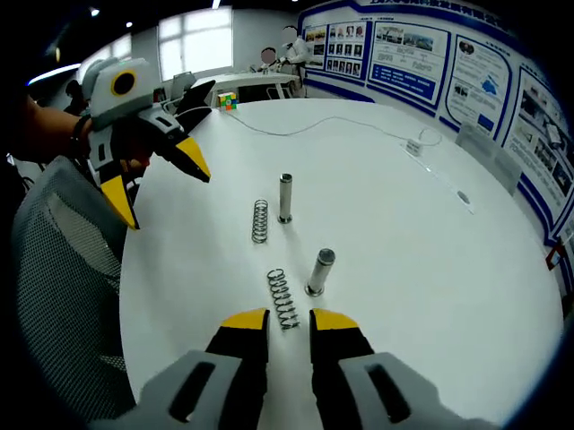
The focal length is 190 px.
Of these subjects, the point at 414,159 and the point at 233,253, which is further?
the point at 414,159

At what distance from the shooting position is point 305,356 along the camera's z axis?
11.9 cm

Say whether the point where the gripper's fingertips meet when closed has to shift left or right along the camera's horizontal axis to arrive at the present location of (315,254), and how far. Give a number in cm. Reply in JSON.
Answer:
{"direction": "right", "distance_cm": 2.0}

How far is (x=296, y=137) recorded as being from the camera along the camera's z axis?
36.6 cm

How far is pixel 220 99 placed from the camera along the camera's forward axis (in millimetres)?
502

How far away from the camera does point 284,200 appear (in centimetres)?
18.5

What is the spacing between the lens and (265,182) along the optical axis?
0.846 ft

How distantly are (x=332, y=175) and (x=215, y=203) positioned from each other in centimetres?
17.3

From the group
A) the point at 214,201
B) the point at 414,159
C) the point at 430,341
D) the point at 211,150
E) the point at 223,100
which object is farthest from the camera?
the point at 223,100

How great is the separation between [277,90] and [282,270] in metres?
2.128

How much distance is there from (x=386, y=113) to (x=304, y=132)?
1.779 ft

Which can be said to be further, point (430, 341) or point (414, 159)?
point (414, 159)

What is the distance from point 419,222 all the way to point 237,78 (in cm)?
220.3

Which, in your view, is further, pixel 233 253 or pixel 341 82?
pixel 341 82

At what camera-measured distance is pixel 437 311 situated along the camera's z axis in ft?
0.448

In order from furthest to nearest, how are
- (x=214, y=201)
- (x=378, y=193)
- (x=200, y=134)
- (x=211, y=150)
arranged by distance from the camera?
(x=200, y=134), (x=211, y=150), (x=378, y=193), (x=214, y=201)

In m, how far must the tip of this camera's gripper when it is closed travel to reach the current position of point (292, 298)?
0.028

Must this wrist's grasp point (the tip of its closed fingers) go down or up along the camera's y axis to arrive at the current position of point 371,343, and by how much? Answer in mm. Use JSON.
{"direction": "down", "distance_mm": 40}

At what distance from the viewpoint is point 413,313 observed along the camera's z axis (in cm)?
13.9

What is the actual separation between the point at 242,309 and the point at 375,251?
0.145 m

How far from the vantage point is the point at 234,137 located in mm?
364

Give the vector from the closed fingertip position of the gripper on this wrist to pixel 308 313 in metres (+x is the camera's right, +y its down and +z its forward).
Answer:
(0.011, 0.014, 0.018)

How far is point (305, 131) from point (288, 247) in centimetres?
31.1

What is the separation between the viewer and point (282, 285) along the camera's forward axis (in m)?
0.160

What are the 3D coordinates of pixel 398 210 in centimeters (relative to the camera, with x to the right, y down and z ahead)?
(15.1, -1.7, 23.3)

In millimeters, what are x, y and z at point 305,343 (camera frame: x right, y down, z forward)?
(12, 95, 127)

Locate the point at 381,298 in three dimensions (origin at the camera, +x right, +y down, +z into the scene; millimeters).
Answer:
(85, 72, 152)
